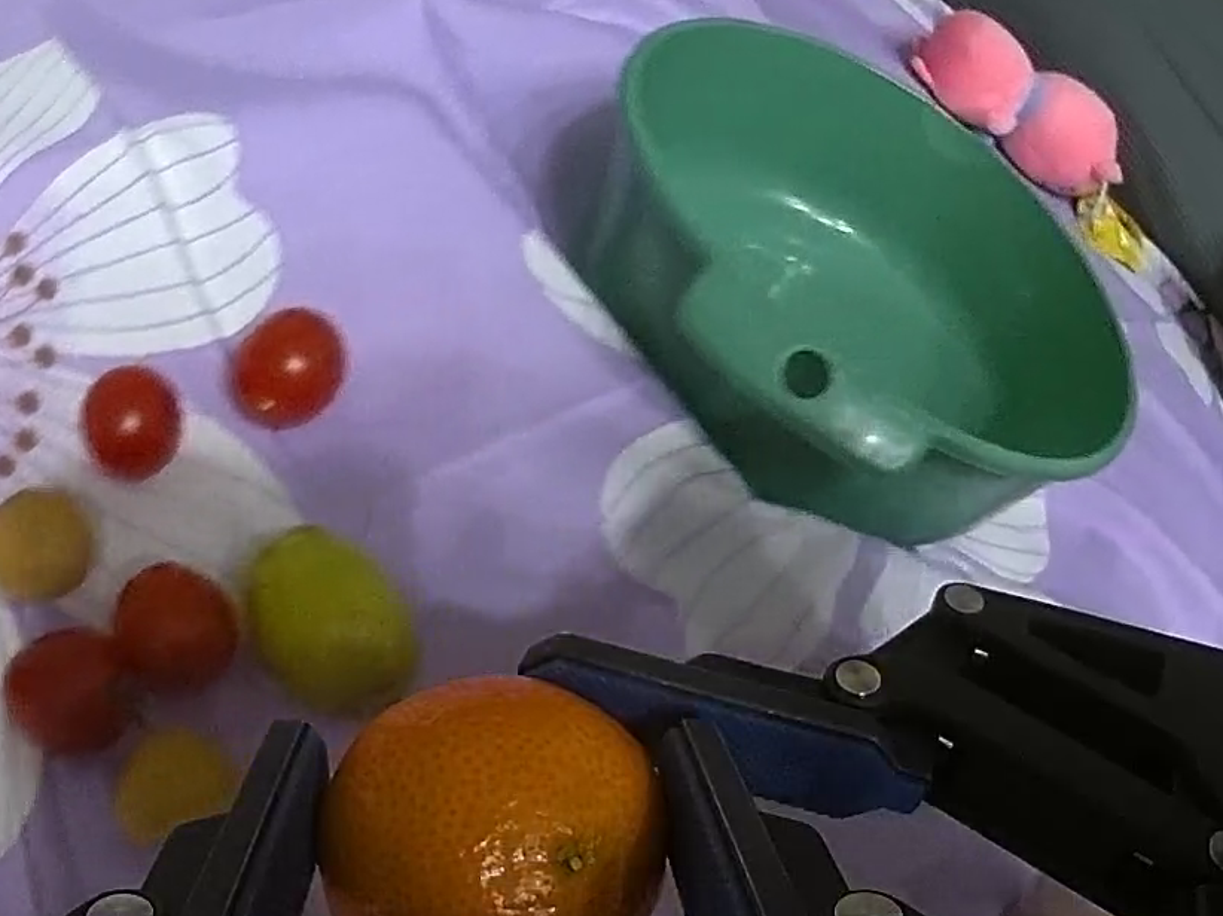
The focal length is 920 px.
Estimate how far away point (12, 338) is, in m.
0.21
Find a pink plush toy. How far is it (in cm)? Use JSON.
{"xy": [1067, 136], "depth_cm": 53.1}
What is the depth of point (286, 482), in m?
0.23
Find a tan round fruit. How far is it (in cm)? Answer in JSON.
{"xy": [34, 542], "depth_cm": 18.4}
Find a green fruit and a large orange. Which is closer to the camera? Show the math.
Green fruit: at (332, 614), depth ~ 18.6 cm
Large orange: at (490, 852), depth ~ 9.6 cm
Depths: 9.6 < 18.6
Closer to the camera: large orange
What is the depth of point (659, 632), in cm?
22.4
